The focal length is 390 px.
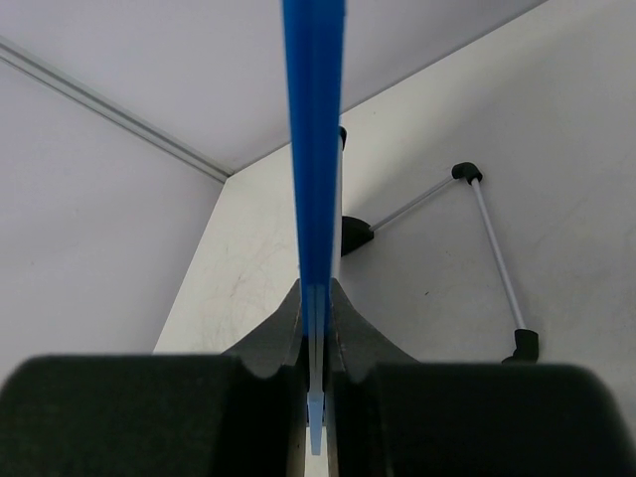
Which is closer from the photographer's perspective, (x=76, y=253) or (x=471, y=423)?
(x=471, y=423)

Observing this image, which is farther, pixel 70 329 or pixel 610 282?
pixel 70 329

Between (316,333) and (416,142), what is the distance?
11.98 inches

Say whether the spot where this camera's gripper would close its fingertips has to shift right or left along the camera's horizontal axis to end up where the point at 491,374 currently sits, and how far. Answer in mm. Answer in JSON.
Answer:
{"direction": "right", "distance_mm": 16}

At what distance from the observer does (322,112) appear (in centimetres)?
5.3

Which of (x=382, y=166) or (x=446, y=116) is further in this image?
(x=382, y=166)

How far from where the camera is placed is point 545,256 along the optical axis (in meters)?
0.216

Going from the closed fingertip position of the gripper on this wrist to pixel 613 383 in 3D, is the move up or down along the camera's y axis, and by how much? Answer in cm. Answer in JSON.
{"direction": "down", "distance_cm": 4.3}

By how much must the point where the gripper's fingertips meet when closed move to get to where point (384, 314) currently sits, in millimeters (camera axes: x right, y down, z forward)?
(50, 36, 144)

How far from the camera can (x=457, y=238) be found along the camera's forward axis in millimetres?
271

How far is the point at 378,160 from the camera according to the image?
15.56 inches

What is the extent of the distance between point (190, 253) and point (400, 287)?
0.623 meters

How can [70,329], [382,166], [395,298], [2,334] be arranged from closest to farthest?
1. [395,298]
2. [382,166]
3. [2,334]
4. [70,329]

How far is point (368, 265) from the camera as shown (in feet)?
1.095

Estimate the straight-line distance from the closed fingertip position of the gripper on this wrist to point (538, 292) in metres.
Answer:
0.136

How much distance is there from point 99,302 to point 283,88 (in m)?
0.512

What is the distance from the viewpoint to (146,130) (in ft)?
2.535

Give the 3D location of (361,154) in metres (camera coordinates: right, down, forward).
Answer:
(0.046, -0.099, 0.428)

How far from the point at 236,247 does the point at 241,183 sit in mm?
176

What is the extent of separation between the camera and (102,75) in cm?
64.7

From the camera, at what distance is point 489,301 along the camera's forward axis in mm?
231

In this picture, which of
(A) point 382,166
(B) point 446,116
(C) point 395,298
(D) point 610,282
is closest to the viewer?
(D) point 610,282

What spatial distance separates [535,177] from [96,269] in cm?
73.0

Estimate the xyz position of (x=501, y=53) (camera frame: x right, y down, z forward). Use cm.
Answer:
(15.3, -16.0, 32.2)

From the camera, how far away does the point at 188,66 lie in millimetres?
555

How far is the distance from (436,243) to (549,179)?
0.083 m

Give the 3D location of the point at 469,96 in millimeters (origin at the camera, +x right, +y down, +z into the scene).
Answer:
(128, -125, 328)
